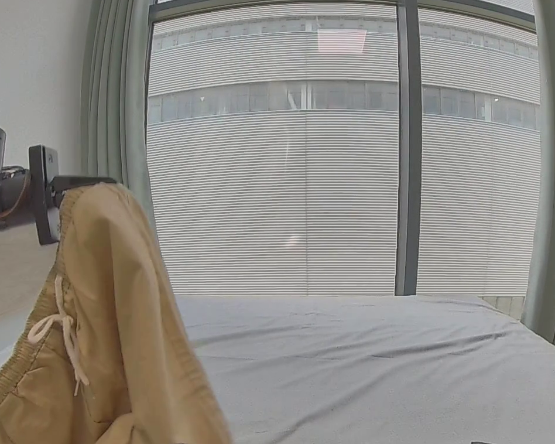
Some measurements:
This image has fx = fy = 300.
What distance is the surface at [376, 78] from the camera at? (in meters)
Depth: 1.53 meters.
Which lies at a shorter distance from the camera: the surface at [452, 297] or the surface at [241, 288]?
Looks like the surface at [452, 297].
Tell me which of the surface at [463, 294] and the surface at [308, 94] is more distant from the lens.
The surface at [308, 94].
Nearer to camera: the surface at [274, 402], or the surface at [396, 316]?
The surface at [274, 402] is nearer the lens.
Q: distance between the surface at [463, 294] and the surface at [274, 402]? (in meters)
It comes to 1.25 meters.
